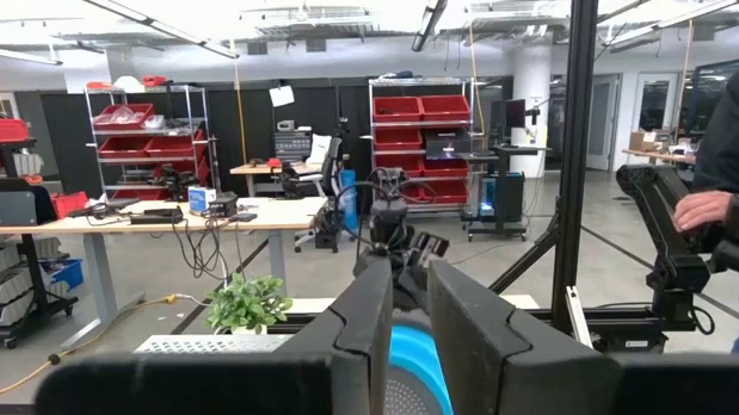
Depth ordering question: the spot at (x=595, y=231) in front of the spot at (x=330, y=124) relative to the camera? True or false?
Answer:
True
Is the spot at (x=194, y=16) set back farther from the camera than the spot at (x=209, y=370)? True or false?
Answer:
True
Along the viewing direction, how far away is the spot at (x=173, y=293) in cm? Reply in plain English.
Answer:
Close to 302 cm.
